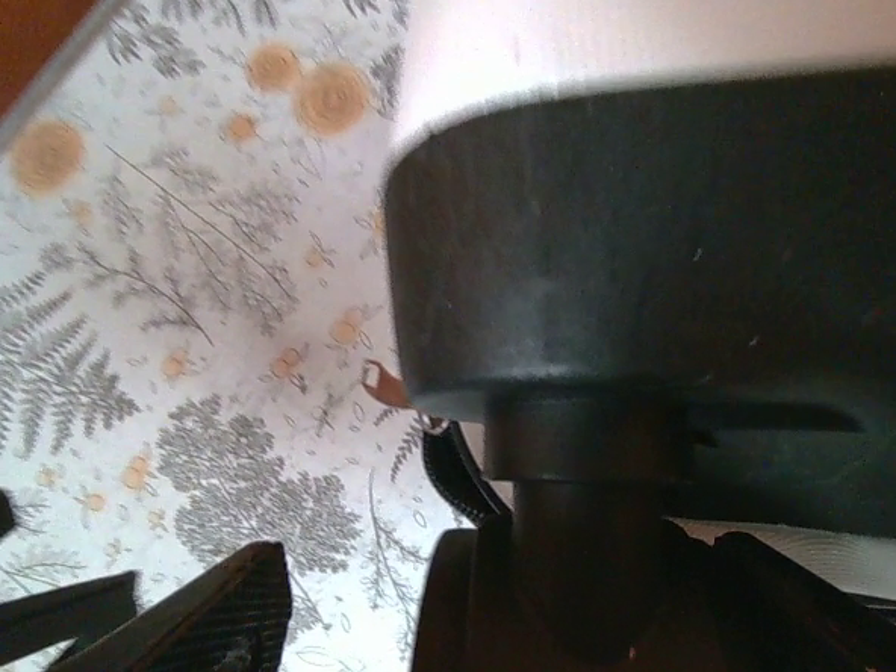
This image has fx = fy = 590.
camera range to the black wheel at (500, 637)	69 millimetres
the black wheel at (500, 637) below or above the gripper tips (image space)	below
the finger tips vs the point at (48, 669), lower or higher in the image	higher
